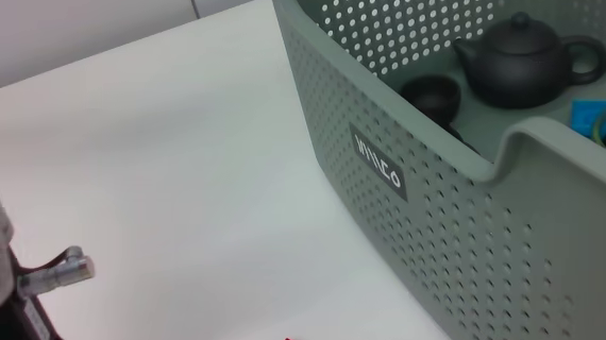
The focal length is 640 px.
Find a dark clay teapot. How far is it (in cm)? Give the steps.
Position in the image: (518, 67)
Opposite edges: (469, 85), (581, 36)
Span in pixels = √((581 - 469)² + (85 - 36)²) = 122 px
Actual span ≈ 9.4 cm
Depth = focal length · actual span / span in pixels = 640 · 9.4 / 122 = 49.3 cm
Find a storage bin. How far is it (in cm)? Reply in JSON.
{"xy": [537, 244], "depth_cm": 22.9}
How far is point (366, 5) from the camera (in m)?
0.484
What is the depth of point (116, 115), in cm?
60.2
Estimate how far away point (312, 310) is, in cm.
39.3
